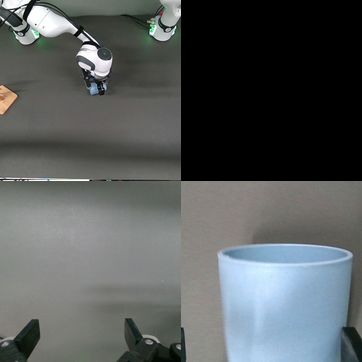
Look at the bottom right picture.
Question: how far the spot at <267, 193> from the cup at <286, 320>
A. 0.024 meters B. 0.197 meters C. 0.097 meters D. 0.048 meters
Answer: C. 0.097 meters

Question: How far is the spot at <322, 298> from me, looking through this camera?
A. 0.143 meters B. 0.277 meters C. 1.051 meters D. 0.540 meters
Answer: A. 0.143 meters

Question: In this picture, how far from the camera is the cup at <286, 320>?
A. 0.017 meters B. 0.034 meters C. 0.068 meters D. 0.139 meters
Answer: D. 0.139 meters

